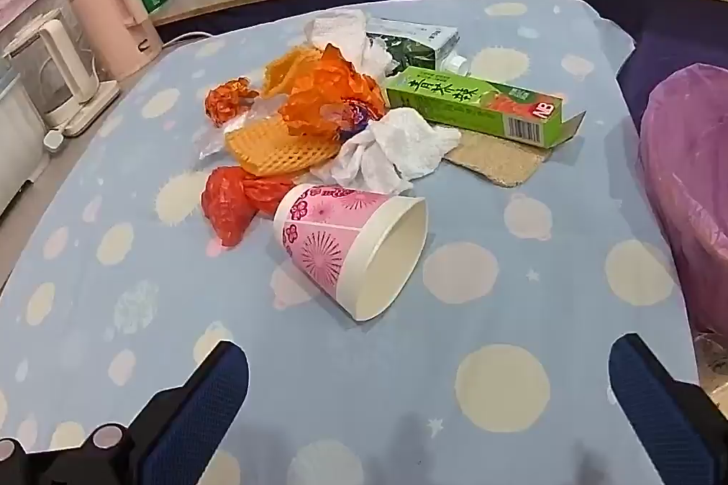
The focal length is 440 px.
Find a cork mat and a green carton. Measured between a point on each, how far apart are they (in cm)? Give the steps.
Cork mat: pixel (496, 165), depth: about 33.3 cm
Green carton: pixel (482, 103), depth: about 33.4 cm
Gap across the image: about 4.9 cm
Depth gap = 33.4 - 33.3 = 0.1 cm
Total distance = sqrt(gap across the image^2 + depth gap^2) = sqrt(4.9^2 + 0.1^2) = 4.9 cm
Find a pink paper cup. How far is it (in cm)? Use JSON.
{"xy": [352, 251], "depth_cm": 24.9}
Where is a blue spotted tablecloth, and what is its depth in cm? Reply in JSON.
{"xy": [496, 319], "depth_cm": 26.0}
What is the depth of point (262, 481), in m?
0.207
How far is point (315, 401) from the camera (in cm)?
23.9
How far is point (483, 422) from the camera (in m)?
0.219
